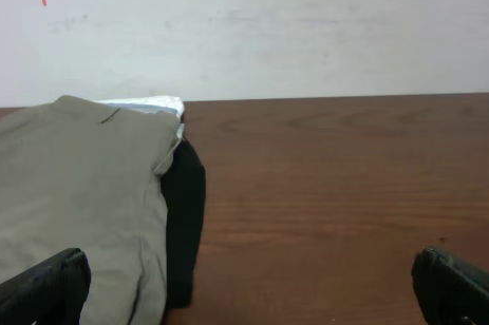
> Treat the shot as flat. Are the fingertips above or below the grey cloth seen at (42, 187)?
The fingertips appear below the grey cloth seen at (42, 187) in the shot.
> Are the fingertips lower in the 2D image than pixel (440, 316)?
No.
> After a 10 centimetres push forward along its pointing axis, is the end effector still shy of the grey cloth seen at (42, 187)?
yes
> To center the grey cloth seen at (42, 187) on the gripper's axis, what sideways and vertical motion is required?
Shift 21.9 centimetres to the left and 12.4 centimetres down.
